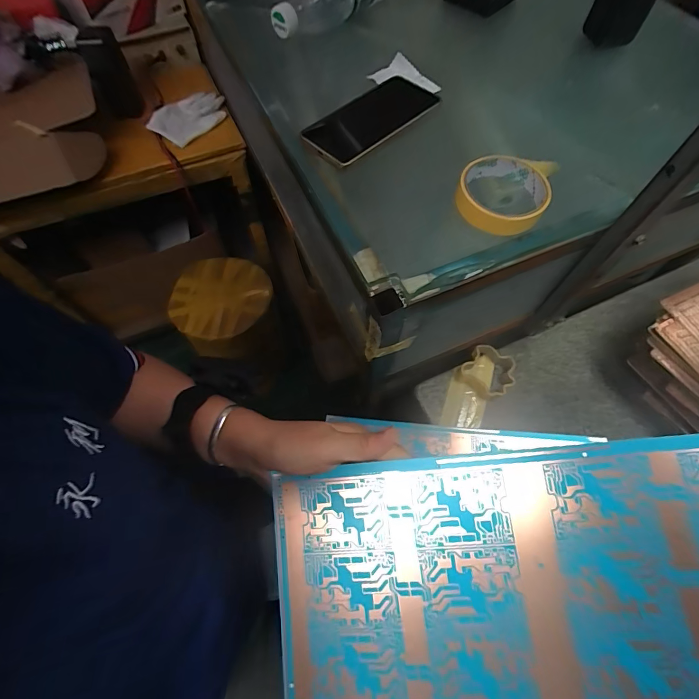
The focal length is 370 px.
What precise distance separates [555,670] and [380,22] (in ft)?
2.457

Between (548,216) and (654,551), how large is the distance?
0.944 ft

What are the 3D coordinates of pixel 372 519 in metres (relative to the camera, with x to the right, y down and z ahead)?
(0.018, 0.127, 0.275)

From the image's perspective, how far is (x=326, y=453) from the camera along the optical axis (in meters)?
0.270

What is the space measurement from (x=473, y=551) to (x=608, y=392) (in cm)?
40.2

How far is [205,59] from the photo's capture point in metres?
0.793

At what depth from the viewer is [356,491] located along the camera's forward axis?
11.05 inches

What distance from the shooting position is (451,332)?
0.450 m

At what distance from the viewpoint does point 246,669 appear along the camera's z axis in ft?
1.364

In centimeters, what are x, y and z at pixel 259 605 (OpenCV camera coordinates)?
(-11.1, 31.7, 45.4)

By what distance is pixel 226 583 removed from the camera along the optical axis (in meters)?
0.391

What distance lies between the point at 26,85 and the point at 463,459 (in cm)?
87.6

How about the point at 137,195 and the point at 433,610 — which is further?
the point at 137,195

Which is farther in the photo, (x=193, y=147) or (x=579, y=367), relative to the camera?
(x=193, y=147)

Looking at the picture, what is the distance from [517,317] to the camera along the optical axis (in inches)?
19.25

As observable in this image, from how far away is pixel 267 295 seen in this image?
31.70 inches

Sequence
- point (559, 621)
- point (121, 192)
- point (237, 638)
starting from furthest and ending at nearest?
point (121, 192), point (237, 638), point (559, 621)

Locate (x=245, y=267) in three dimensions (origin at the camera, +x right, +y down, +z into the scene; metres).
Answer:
(-0.237, -0.187, 0.840)

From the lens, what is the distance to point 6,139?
0.569m

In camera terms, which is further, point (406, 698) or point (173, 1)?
point (173, 1)

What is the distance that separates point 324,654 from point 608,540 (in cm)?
21.5

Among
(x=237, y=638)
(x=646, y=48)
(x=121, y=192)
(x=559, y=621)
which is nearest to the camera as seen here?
(x=559, y=621)

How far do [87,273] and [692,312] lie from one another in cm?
112.7
